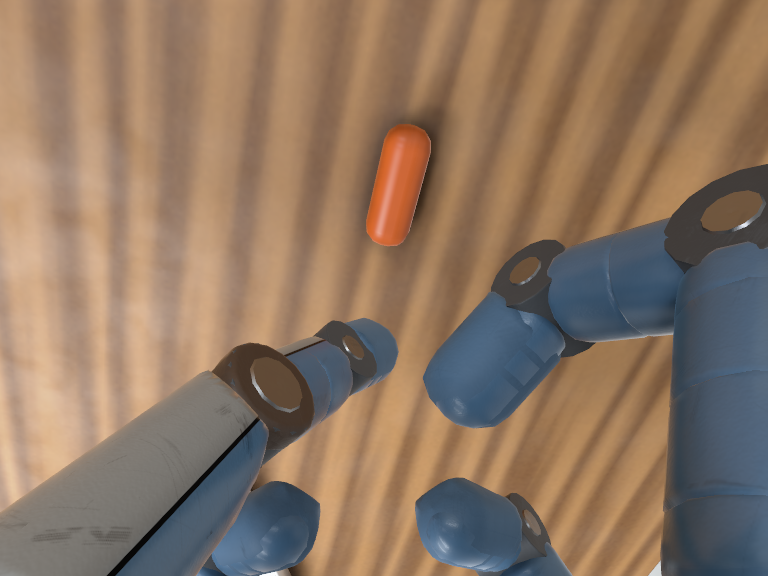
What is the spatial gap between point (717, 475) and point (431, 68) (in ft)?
0.836

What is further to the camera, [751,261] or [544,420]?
[544,420]

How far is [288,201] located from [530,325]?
8.70 inches

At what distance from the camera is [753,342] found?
6.2 cm

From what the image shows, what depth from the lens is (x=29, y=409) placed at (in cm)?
36.6

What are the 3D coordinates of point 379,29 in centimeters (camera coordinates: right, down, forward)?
(-0.2, -13.4, 25.9)

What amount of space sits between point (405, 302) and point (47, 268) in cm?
22.8

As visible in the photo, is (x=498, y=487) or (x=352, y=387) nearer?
(x=352, y=387)

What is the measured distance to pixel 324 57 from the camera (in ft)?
0.867

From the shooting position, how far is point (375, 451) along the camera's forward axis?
1.298ft

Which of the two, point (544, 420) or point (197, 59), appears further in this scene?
point (544, 420)

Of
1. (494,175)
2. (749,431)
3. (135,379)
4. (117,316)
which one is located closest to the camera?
(749,431)

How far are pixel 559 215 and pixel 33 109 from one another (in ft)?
1.002

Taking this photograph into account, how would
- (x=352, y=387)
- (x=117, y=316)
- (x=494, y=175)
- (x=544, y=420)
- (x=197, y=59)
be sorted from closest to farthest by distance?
(x=352, y=387) → (x=197, y=59) → (x=494, y=175) → (x=117, y=316) → (x=544, y=420)

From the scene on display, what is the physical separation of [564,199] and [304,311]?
18.0cm

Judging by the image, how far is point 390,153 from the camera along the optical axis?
0.266 metres

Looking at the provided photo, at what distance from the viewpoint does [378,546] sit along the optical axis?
449 mm

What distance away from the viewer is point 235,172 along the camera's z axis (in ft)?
0.955

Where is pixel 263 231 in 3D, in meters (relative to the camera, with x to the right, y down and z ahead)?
(-0.074, -0.035, 0.308)

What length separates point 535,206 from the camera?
12.04 inches

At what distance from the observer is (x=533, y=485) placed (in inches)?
16.48

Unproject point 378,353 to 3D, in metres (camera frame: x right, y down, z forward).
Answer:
(-0.002, 0.020, 0.150)

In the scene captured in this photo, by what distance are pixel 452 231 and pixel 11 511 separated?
0.276 meters
